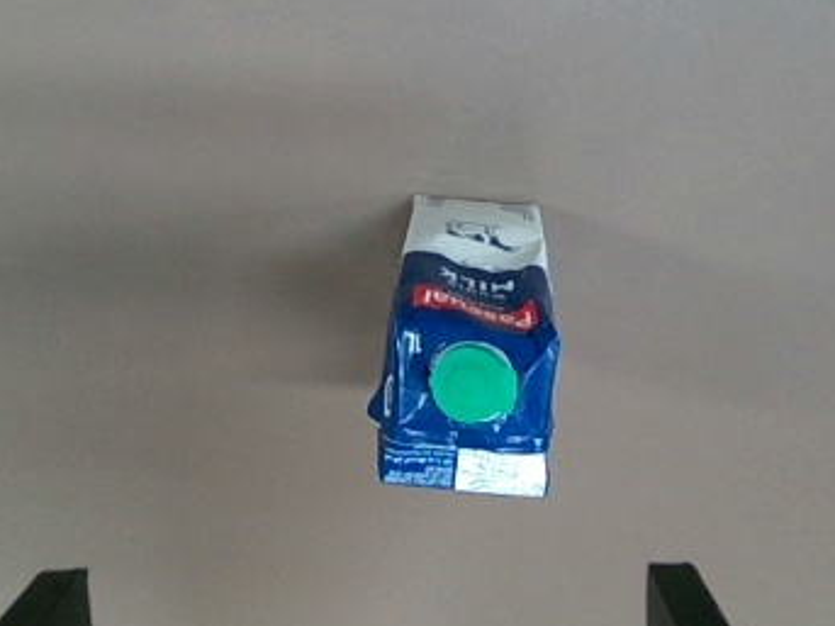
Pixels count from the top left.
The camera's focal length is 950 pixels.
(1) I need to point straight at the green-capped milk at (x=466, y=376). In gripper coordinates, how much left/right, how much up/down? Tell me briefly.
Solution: The gripper should go 0.027 m right and 0.020 m down.
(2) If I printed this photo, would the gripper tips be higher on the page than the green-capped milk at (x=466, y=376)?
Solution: No.
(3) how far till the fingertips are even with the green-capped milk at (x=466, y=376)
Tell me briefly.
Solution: 0.212 m from the fingertips.
